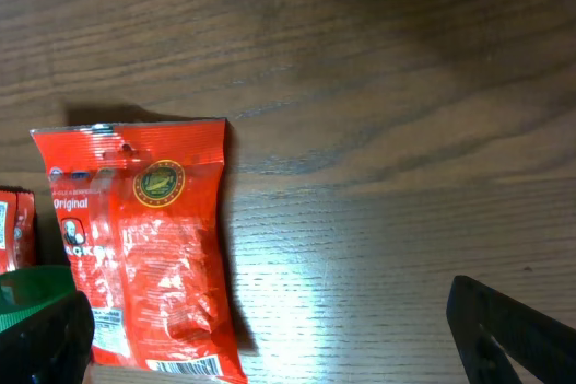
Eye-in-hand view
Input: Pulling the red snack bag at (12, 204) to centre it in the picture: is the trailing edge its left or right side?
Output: left
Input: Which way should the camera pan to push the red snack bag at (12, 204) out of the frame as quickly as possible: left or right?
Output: right
